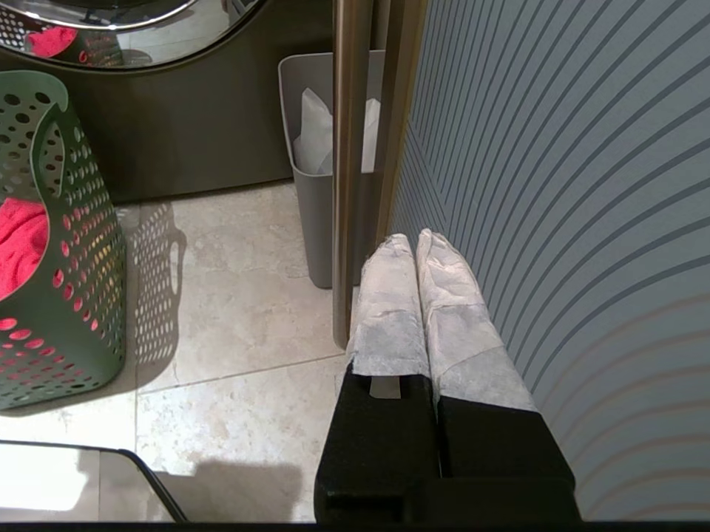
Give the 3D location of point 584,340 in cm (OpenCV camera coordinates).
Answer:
(11.7, 3.8, 23.8)

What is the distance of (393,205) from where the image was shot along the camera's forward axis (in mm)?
482

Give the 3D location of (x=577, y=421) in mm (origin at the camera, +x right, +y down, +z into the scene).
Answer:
(121, 85, 254)

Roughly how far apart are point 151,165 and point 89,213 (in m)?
0.22

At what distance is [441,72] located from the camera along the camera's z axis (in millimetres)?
339

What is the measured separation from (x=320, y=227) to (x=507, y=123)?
1.449 feet

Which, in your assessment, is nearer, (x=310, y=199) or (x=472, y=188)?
(x=472, y=188)

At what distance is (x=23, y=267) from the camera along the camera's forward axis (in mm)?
656

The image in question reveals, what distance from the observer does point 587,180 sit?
214mm

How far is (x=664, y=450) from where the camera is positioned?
197mm

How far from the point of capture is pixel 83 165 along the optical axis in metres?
0.66

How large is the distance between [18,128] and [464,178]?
2.311 feet

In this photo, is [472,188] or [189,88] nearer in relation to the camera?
[472,188]

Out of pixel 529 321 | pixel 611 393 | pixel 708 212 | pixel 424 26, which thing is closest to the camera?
pixel 708 212

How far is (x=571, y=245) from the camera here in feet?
0.77

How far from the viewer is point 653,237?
0.18 meters

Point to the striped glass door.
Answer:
[638,221]

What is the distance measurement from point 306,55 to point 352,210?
38.2 cm
